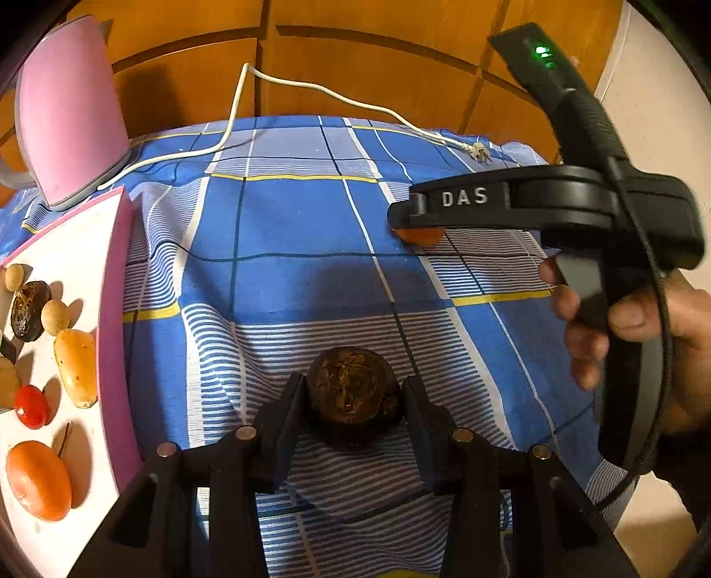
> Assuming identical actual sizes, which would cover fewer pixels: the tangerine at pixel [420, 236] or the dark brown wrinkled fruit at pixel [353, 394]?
the tangerine
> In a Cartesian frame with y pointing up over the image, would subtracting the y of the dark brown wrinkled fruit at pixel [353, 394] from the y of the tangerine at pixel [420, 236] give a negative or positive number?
positive
